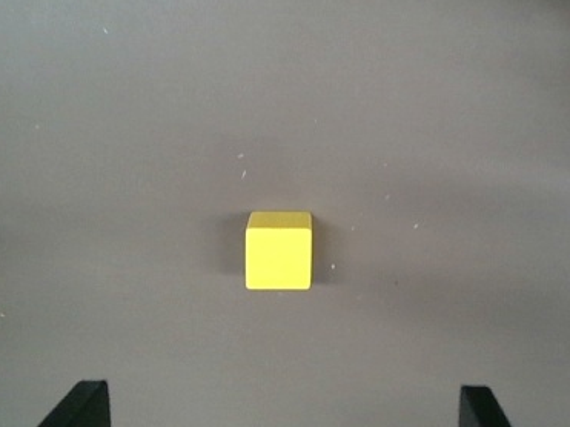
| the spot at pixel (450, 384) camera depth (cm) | 53.1 |
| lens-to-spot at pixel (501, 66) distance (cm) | 45.2 |
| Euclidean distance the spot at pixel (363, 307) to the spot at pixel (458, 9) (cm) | 25.8 |
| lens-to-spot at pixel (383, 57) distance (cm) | 45.6 |
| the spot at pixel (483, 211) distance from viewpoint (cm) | 48.5 |
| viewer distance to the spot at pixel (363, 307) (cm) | 51.5 |
